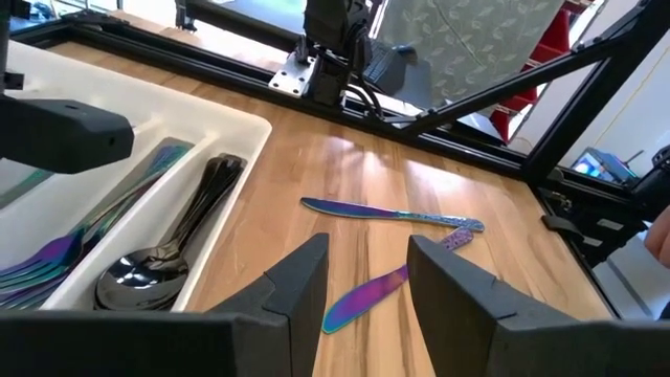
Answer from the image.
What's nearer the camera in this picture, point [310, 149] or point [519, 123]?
Point [310, 149] is closest.
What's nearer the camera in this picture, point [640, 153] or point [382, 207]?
Point [382, 207] is closest.
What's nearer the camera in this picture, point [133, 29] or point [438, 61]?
Point [133, 29] is closest.
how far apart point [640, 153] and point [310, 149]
Around 2937 mm.
